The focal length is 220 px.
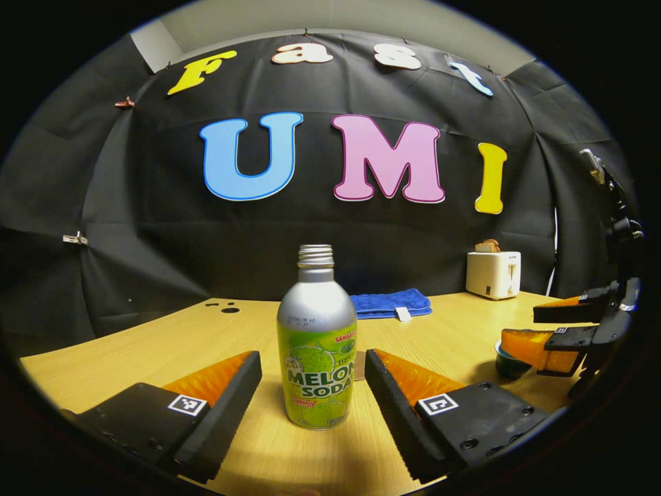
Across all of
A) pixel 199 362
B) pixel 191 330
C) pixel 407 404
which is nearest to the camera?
pixel 407 404

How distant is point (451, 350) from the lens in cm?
29.3

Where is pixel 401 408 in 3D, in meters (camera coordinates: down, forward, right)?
(0.082, 0.071, 0.034)

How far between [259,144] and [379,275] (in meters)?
0.549

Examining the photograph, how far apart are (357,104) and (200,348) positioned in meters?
0.802

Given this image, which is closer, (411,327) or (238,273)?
(411,327)

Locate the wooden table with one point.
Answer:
(161, 345)

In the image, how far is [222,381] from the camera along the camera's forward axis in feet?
0.291

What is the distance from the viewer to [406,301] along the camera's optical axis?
0.558 metres

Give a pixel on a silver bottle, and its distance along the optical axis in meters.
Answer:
[317,337], 0.141 meters

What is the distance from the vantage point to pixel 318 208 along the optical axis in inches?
22.83

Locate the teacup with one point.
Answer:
(509,365)

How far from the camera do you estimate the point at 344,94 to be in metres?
0.527

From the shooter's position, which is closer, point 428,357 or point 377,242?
point 428,357

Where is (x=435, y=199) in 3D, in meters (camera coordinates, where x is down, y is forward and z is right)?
(-0.162, 0.587, 0.312)

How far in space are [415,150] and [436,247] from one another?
0.340 metres

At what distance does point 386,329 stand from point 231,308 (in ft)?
1.396

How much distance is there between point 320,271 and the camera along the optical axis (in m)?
0.160

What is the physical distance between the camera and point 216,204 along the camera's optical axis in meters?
0.552

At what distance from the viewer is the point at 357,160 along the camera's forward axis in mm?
553
